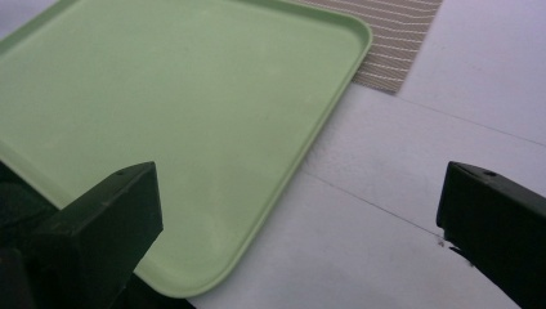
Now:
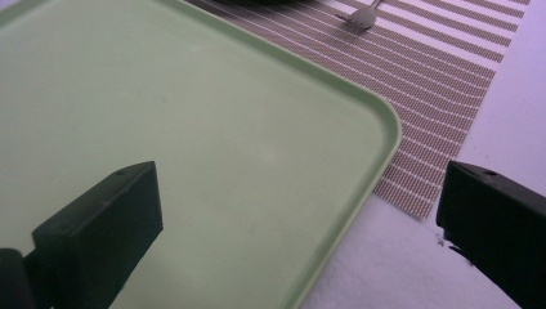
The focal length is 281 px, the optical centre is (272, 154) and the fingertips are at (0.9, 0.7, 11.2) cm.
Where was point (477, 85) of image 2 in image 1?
[431, 3]
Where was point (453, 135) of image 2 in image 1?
[415, 37]
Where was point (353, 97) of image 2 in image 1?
[333, 23]
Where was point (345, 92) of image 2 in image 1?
[327, 21]
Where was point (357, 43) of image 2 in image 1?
out of view
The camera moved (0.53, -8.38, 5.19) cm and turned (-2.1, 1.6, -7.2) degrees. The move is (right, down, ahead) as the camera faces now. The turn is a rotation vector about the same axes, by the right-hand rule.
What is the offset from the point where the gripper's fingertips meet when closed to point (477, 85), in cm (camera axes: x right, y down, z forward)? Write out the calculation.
In image 1: (431, 3)
Lens distortion: small
Without the rotation = (431, 3) rotated by (2.1, -1.6, 7.2) degrees = (442, 13)
Disparity in y = 13 - 85 = -72 px
Pixels from centre = 13 - 154 = -141 px
Depth = (focal length * move down - pixels from centre * move ahead) / disparity = (281 * (-8.38) - (-141) * 5.19) / (-72) = (-2354.78 - (-731.79)) / (-72) = -1622.99 / (-72) = 22.5 cm
Right of the camera: about 16.6 cm
Down from the camera: about -5.6 cm
From the fingertips = (right, down, depth) - fingertips = (16.6, -5.6, 22.5) - (0.9, 0.7, 11.2) = (15.7, -6.3, 11.3) cm
Between the fingers? no
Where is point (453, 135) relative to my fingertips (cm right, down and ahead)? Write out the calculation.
In image 1: (415, 37)
Lens distortion: small
Without the rotation = (415, 37) rotated by (2.1, -1.6, 7.2) degrees = (421, 45)
Disparity in y = 45 - 135 = -90 px
Pixels from centre = 45 - 154 = -109 px
Depth = (focal length * move down - pixels from centre * move ahead) / disparity = (281 * (-8.38) - (-109) * 5.19) / (-90) = (-2354.78 - (-565.71)) / (-90) = -1789.07 / (-90) = 19.9 cm
Right of the camera: about 13.0 cm
Down from the camera: about -1.3 cm
From the fingertips = (right, down, depth) - fingertips = (13.0, -1.3, 19.9) - (0.9, 0.7, 11.2) = (12.1, -2.0, 8.7) cm
Between the fingers? no
